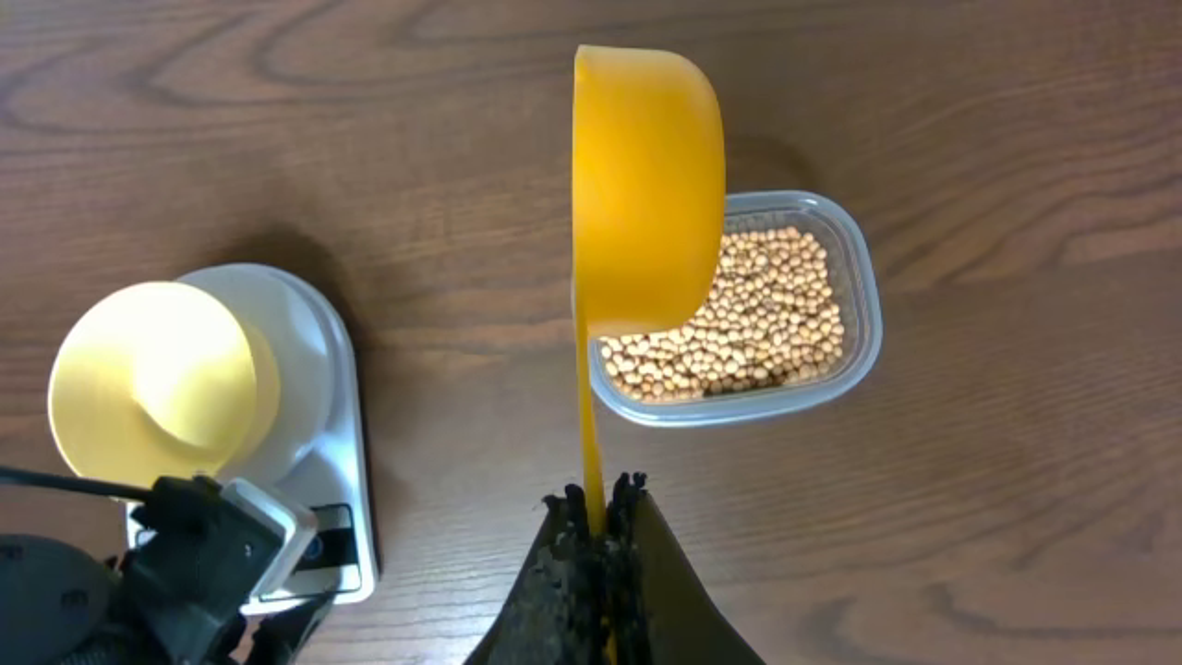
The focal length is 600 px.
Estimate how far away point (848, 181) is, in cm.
39.9
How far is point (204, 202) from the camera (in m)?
0.42
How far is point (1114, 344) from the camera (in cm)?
37.6
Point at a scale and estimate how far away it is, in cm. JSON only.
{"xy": [325, 351], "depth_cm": 36.7}
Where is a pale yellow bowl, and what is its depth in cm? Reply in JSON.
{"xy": [159, 377], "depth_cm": 36.4}
